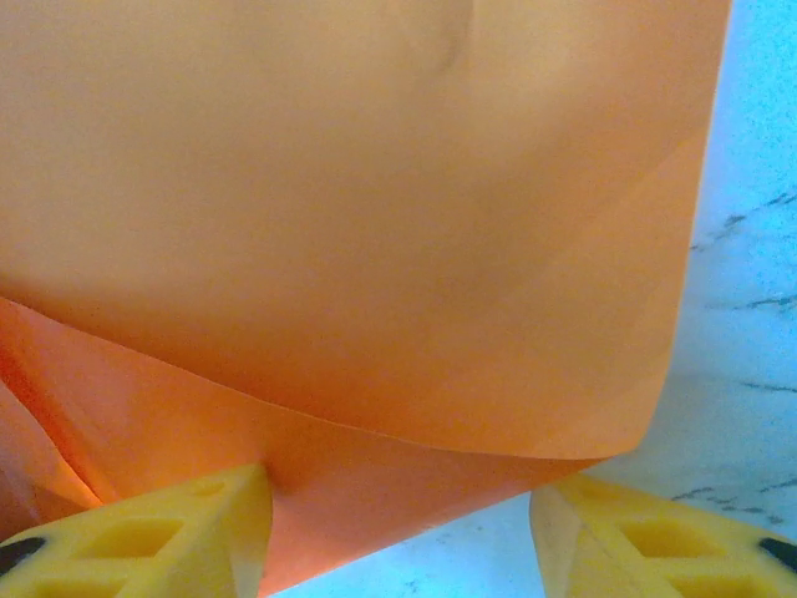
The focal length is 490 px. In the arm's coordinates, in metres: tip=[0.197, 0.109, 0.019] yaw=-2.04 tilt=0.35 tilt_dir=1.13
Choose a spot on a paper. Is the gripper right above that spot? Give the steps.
Paper: at (374, 187)
Where the gripper would land: (401, 491)
Error right in the image ≈ -0.008 m
Error up in the image ≈ 0.055 m
Image right, in the arm's axes = (cos(yaw), sin(yaw)) = (cos(-2.04), sin(-2.04)) = (-0.452, -0.892)
Image up, in the arm's axes = (-sin(yaw), cos(yaw)) = (0.892, -0.452)
Move = error right * image right + error up * image up = -0.008 * (-0.452, -0.892) + 0.055 * (0.892, -0.452) = (0.053, -0.018) m
Goal = tip + move = (0.197, 0.109) + (0.053, -0.018) = (0.250, 0.091) m
Length of the move = sqrt(0.053^2 + (-0.018)^2) = 0.056 m
Lined up (within 0.02 m)? 0.056 >= 0.02, so no
